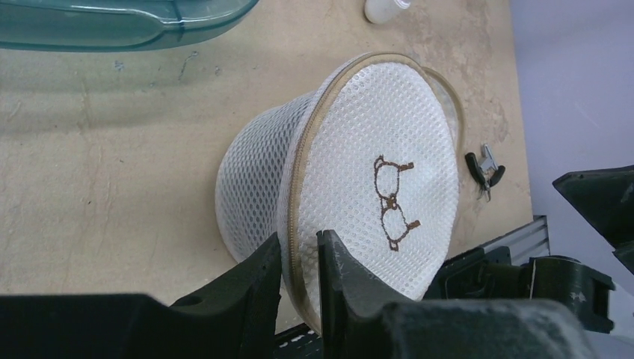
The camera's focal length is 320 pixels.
Say whether pixel (x=258, y=257) sits closer to the lens than pixel (x=220, y=214) does. Yes or no? Yes.
Pixel (x=369, y=295) is how far from the camera, in cm? Round it. 8
How far does the camera sit from pixel (x=424, y=206), in cm? Round it. 21
I want the depth gap: how far behind pixel (x=445, y=191) is pixel (x=477, y=142), in cm? Round it. 30
Range to pixel (x=44, y=140), in cm? Round it. 19
I want to know how far pixel (x=220, y=214) is from pixel (x=44, y=140). Use cm. Round it. 11
